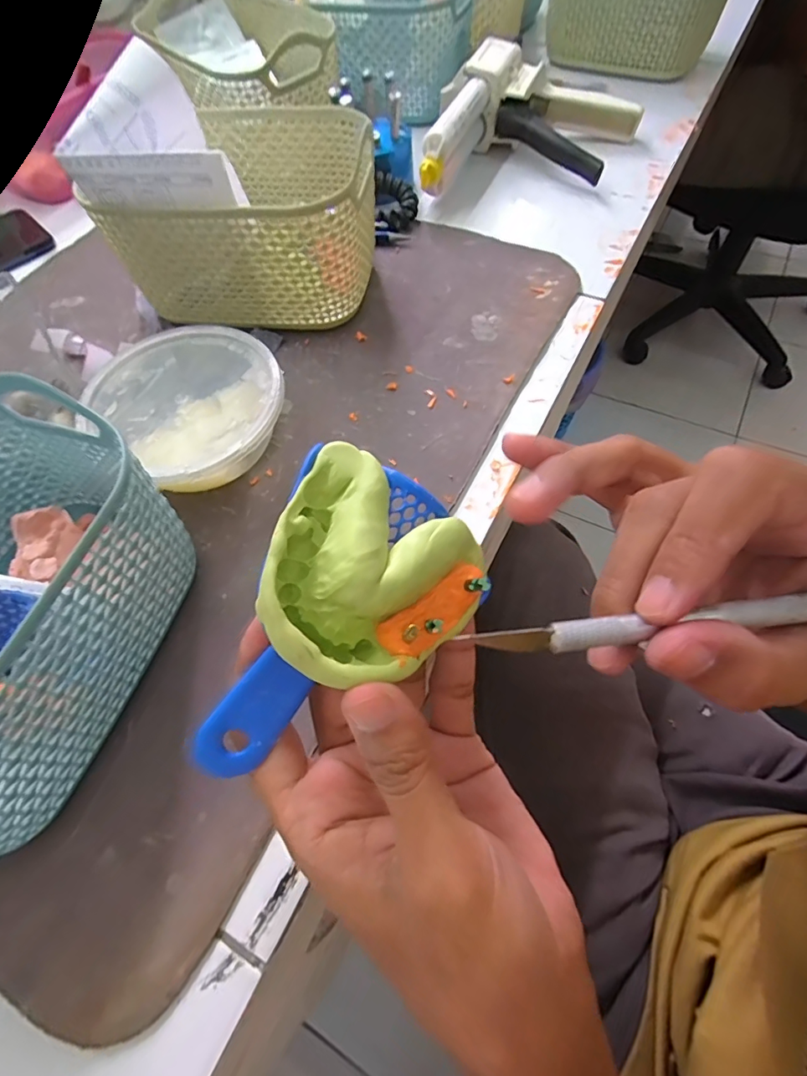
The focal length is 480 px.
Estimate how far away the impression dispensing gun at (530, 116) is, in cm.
39.4
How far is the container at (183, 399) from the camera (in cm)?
27.0
